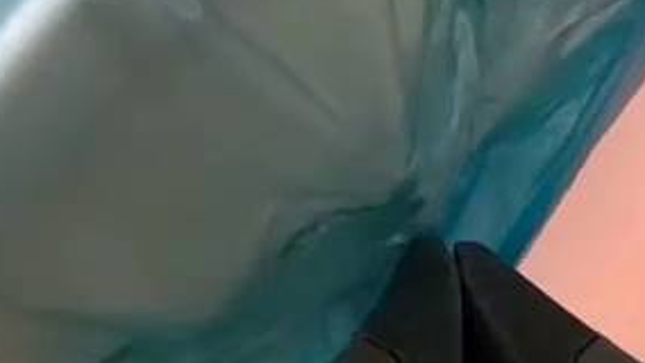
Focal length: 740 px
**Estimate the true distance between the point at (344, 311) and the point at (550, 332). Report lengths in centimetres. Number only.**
4.1

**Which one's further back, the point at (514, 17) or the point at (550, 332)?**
point at (514, 17)

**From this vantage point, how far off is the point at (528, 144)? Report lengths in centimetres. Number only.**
10.7

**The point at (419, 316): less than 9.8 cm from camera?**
yes

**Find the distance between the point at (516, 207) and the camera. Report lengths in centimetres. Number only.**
10.9

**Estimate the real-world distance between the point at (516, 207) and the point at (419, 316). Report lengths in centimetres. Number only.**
3.8

